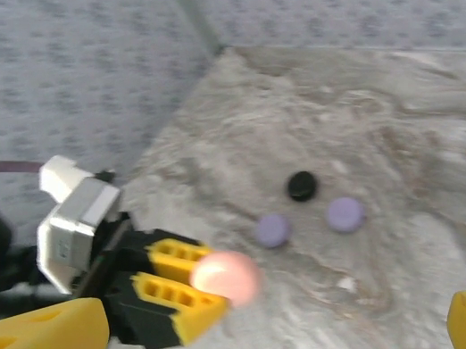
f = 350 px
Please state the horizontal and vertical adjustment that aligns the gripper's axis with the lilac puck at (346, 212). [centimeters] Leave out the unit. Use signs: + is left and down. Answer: [-9.7, 16.4]
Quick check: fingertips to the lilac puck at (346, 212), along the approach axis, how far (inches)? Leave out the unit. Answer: 12.9
